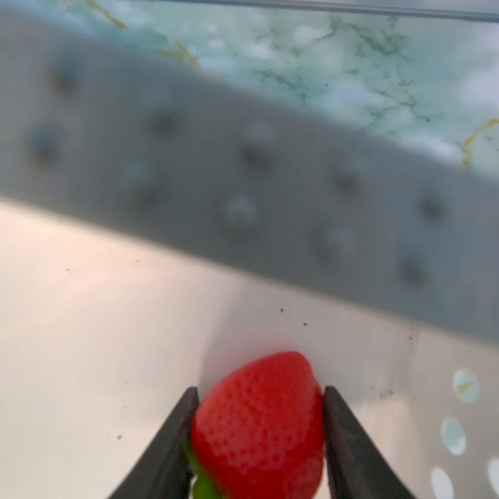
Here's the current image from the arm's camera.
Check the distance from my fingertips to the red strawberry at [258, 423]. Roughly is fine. 2 cm
